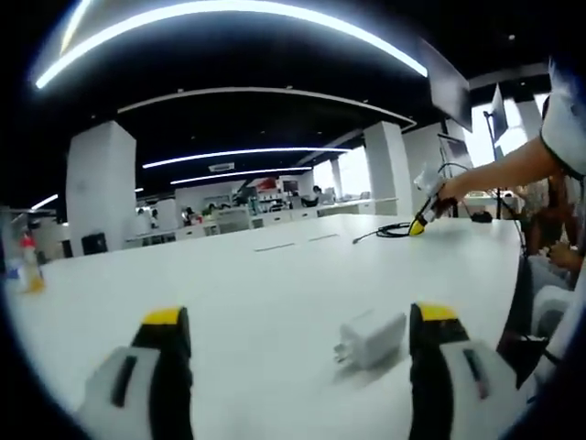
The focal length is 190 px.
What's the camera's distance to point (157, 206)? 212.0 centimeters
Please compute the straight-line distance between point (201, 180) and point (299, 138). 322.1 centimeters
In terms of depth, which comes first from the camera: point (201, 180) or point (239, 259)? point (239, 259)
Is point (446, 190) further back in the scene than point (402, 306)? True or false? true
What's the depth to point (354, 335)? 11.5 centimeters
